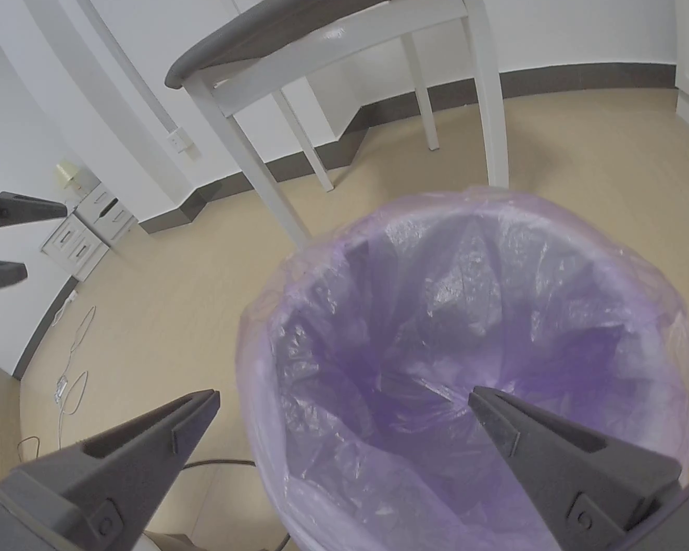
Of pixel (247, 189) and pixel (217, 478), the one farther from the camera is pixel (247, 189).
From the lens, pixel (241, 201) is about 102.7 centimeters away.
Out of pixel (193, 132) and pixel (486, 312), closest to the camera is pixel (486, 312).
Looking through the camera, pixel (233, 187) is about 107.7 centimeters away.
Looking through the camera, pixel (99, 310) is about 106.1 centimeters away.
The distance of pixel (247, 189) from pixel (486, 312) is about 109.0 centimeters.
